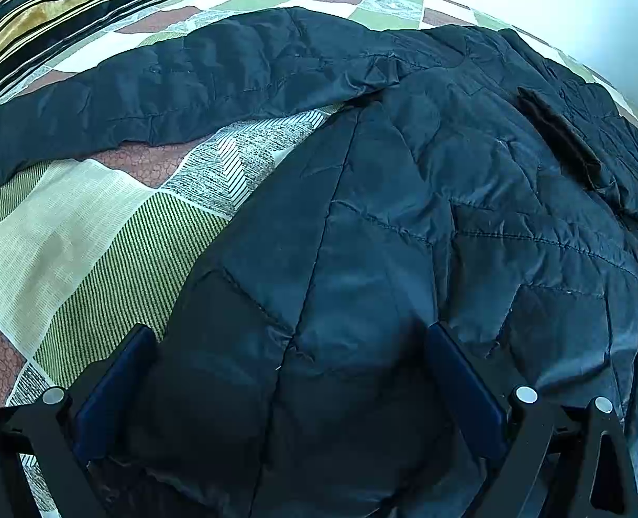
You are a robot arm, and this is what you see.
From the lens, the bed near (44,265) is about 4 inches away.
The jacket near (395,239) is at a depth of 4 inches.
By my estimate, the spot at (366,99) is 7 inches from the camera.
Between the spot at (444,77) and the spot at (235,266), the more distant from the lens is the spot at (444,77).
The distance separating the spot at (366,99) and the spot at (222,304) is roughly 6 inches.
Measured from the camera, the spot at (244,356) is 3 inches away.
